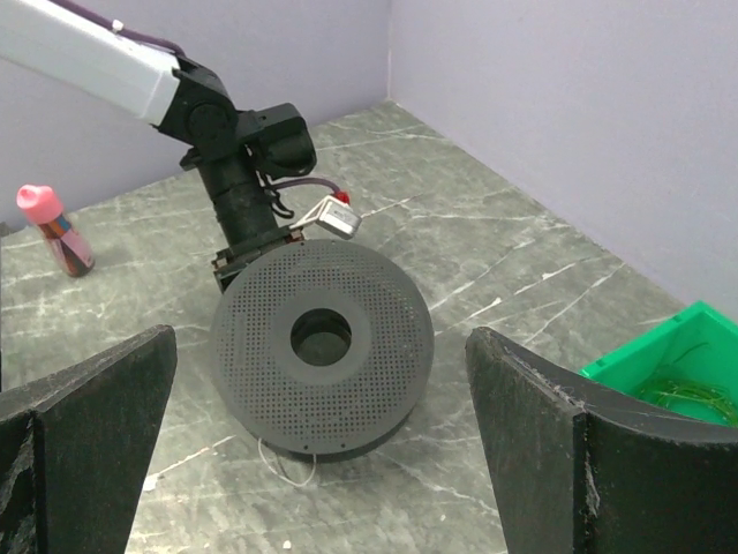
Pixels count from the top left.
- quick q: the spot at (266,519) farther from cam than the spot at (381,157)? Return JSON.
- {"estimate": false}
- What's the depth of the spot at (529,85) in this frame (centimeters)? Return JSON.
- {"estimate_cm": 65.3}
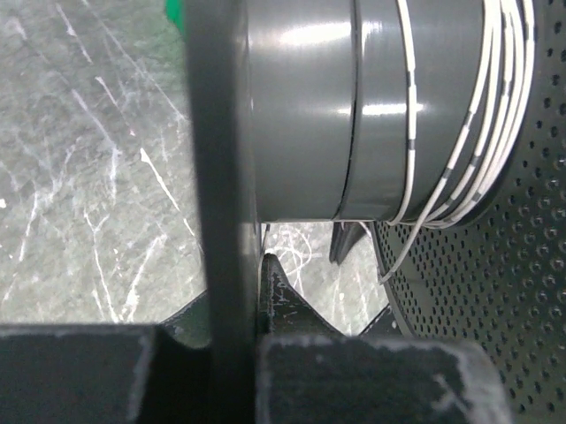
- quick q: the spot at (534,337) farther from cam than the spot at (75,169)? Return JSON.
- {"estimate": false}
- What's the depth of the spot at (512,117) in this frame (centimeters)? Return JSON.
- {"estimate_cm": 8.5}
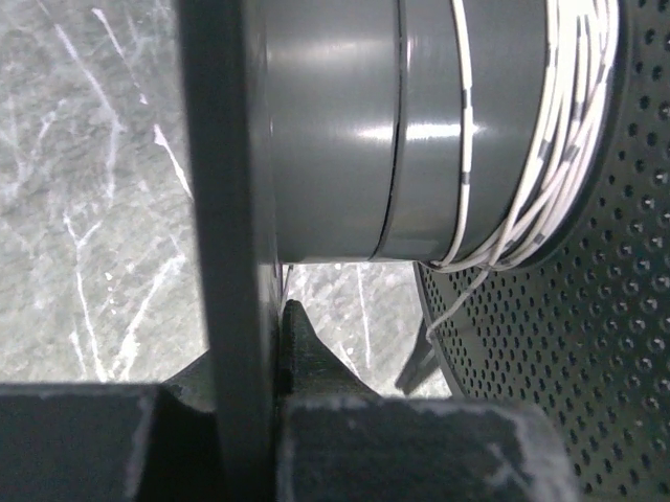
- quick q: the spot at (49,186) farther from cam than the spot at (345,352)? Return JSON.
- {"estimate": false}
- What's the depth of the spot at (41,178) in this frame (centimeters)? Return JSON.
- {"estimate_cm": 35.1}
